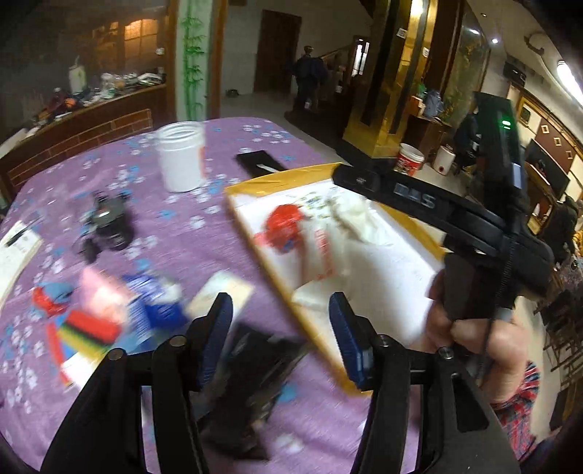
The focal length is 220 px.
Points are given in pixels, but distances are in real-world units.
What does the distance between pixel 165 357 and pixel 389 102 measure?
7.205ft

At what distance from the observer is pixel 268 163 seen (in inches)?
17.93

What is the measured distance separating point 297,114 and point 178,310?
334.5 cm

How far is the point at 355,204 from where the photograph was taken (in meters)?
0.317

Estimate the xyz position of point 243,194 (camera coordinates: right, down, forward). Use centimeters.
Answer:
(-5.6, -6.8, 34.4)

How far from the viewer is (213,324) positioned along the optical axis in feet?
0.285

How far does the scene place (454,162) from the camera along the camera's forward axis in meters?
2.650

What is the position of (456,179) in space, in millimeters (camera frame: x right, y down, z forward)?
(2733, -919, 2608)

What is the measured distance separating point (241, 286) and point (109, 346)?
15.7cm

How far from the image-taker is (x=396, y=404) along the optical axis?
0.143 ft

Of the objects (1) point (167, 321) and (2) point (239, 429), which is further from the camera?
(1) point (167, 321)

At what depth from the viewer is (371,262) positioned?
0.296 meters

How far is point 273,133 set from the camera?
0.588m

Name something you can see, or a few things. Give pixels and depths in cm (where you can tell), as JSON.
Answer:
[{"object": "tabletop", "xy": [120, 160], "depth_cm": 42.2}, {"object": "white jar", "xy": [182, 157], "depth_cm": 32.3}, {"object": "dark gadget", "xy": [108, 222], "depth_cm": 23.3}, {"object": "blue packet", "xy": [157, 303]}]

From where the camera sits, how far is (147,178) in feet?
1.280

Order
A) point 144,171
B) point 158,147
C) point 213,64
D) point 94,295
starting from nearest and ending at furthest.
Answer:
point 94,295 → point 158,147 → point 144,171 → point 213,64

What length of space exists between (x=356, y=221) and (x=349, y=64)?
379.5 centimetres

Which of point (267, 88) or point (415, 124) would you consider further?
point (267, 88)
